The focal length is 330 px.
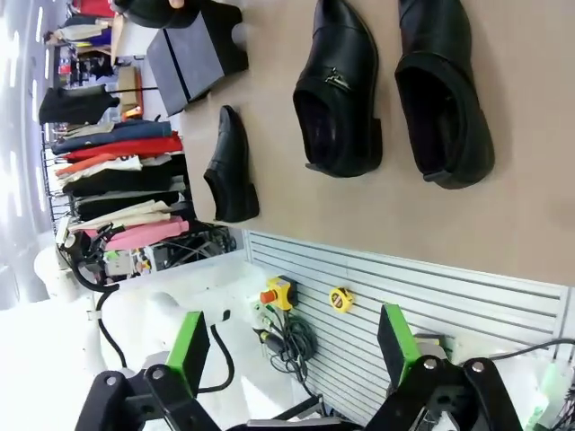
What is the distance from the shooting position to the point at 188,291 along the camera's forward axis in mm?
2010

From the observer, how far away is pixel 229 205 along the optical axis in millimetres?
698

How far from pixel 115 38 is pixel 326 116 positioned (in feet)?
12.539

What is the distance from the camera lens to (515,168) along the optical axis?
0.932 ft

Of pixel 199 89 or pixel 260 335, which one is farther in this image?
pixel 260 335

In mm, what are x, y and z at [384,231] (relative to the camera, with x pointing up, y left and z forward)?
(-16, -138, 459)

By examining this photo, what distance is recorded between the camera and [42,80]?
220.00 inches

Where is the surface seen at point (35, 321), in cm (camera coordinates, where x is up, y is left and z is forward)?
(-58.3, 146.7, 142.2)

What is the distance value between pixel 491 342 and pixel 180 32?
3.072 feet

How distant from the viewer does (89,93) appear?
168.4cm

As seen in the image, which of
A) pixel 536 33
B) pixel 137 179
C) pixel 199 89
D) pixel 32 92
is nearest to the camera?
pixel 536 33

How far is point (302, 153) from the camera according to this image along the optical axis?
0.575 m

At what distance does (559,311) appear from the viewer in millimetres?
353

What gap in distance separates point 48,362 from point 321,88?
77.26 inches

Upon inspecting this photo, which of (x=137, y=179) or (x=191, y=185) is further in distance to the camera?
(x=137, y=179)

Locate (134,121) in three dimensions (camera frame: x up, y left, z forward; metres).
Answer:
(0.598, 0.935, 1.770)

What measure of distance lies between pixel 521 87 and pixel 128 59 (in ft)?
23.930

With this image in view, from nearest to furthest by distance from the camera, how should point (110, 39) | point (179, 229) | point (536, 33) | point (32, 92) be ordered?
point (536, 33) → point (179, 229) → point (110, 39) → point (32, 92)

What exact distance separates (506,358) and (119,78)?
699.9cm

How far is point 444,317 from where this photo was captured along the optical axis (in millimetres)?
544

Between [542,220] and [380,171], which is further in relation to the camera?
[380,171]

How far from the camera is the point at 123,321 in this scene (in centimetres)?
170.8

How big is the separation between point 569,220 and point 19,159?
22.544 feet
